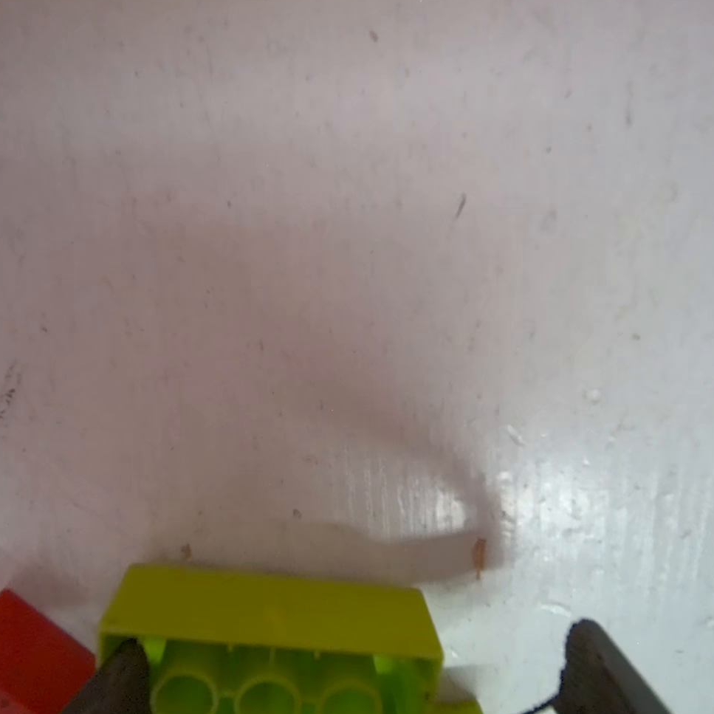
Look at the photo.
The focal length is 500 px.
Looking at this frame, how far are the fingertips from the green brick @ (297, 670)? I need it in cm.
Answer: 0.3cm away.
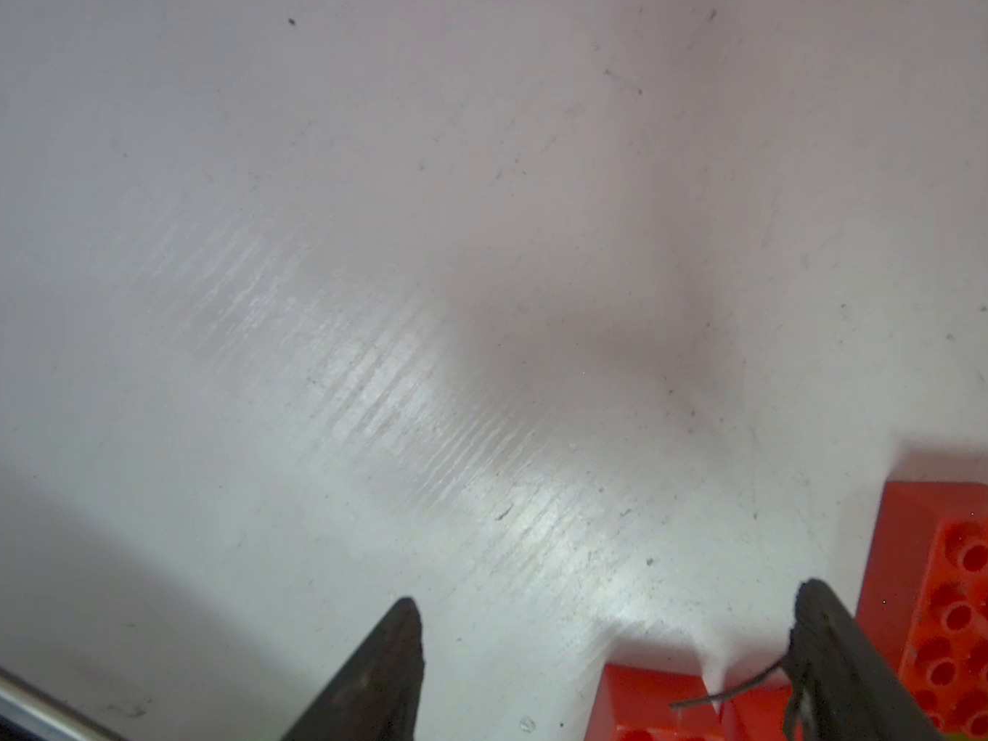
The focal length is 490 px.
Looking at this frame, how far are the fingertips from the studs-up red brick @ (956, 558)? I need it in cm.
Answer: 10.3cm away.
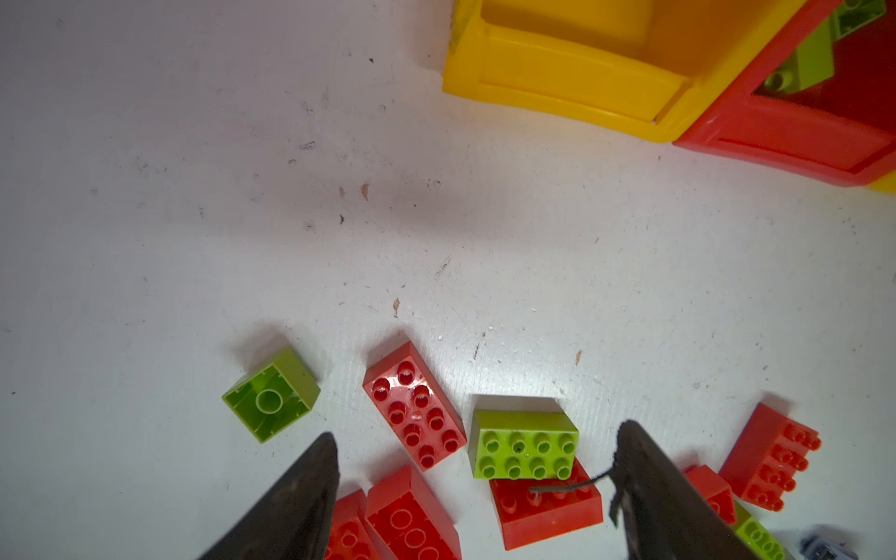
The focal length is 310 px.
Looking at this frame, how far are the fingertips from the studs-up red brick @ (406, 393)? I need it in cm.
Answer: 8.6cm away.
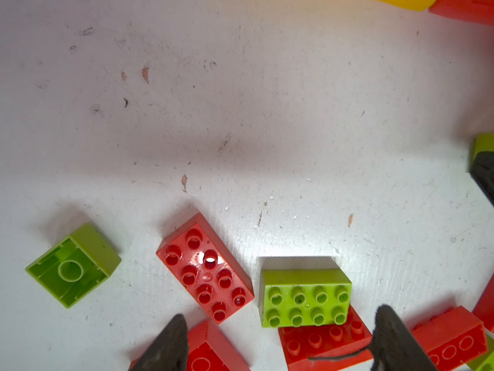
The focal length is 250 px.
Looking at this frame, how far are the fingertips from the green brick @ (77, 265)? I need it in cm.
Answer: 11.7cm away.
